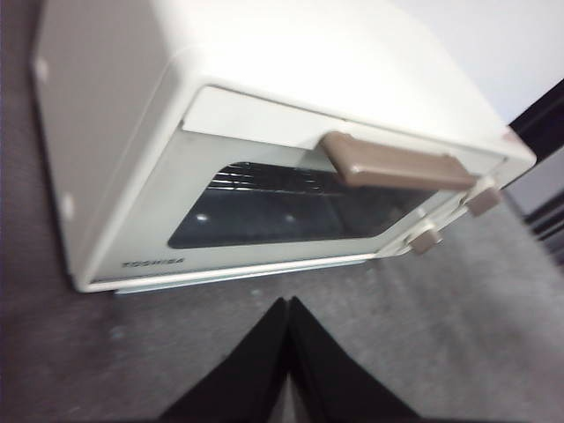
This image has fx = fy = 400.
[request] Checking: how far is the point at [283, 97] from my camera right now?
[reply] 0.166 m
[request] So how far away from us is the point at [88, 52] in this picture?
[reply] 0.219 m
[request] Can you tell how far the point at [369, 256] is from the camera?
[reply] 0.442 m
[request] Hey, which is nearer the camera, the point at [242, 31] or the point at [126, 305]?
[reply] the point at [242, 31]
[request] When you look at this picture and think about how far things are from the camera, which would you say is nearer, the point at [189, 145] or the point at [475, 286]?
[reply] the point at [189, 145]
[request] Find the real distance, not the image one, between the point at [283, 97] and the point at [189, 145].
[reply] 0.045 m
